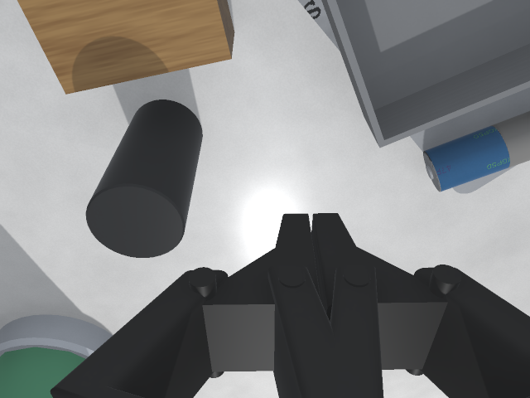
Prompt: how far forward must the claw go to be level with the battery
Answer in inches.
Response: 3.5 in.

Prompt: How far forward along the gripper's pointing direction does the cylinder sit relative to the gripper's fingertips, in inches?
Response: 1.6 in.

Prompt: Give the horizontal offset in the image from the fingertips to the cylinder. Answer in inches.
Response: 1.8 in to the left.

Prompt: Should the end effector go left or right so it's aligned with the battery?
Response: Right.

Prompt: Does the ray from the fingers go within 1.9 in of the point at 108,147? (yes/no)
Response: No.

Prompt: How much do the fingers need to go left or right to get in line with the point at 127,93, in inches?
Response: 2.7 in to the left.

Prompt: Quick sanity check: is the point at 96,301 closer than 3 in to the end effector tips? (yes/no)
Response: No.

